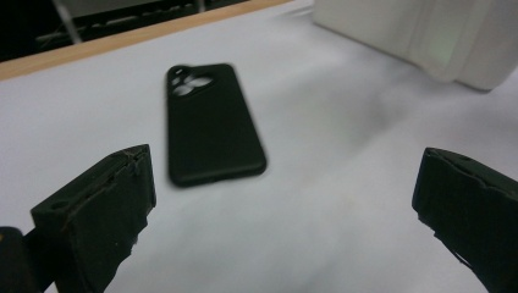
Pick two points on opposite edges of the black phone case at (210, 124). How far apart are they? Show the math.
Physical span: about 7.2 cm
Opposite edges: (169, 126), (252, 122)
Span in pixels = sqrt((252 - 169)^2 + (126 - 122)^2) = 83 px
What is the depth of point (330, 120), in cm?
25.8
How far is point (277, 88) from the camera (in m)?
0.293
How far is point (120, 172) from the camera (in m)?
0.071
